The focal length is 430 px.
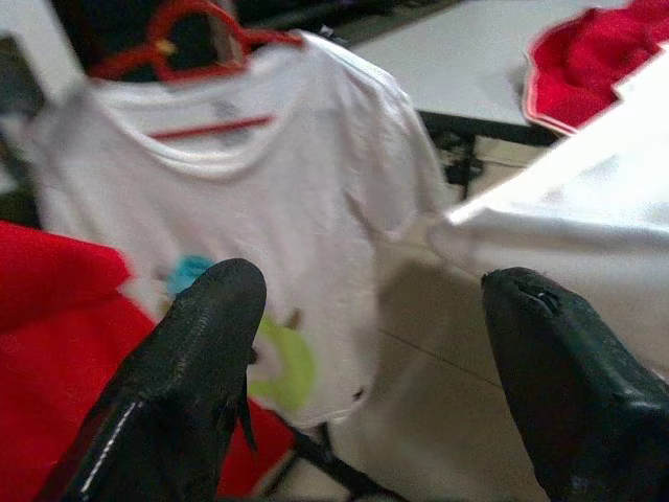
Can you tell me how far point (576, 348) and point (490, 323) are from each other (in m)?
0.03

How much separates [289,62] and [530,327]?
14.32 inches

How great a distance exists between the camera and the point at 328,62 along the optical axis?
0.39 metres

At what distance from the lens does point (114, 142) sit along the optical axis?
381mm

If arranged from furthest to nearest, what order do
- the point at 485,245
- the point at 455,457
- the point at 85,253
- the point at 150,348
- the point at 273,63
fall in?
the point at 455,457, the point at 273,63, the point at 485,245, the point at 85,253, the point at 150,348

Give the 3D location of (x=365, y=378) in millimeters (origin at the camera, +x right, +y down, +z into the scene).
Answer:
(46, 209, 702)

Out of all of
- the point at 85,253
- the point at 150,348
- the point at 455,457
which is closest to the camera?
the point at 150,348

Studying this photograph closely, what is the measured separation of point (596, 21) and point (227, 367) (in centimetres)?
59.8

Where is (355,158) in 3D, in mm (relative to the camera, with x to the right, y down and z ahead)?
(20, -100, 461)

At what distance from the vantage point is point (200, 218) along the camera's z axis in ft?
1.46

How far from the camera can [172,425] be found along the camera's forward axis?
61 millimetres

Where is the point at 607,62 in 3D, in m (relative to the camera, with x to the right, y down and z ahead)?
(0.291, -0.203, 0.455)

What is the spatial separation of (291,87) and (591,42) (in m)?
0.35

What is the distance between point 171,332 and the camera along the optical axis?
0.227ft

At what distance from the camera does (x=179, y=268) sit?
1.580ft

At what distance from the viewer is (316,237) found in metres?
0.52

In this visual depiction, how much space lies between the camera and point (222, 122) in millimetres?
397

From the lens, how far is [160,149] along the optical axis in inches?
15.33

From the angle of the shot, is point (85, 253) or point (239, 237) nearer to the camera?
point (85, 253)

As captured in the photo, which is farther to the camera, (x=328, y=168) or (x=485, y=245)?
(x=328, y=168)

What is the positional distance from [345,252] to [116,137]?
286 millimetres

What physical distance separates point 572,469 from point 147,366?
0.223 ft
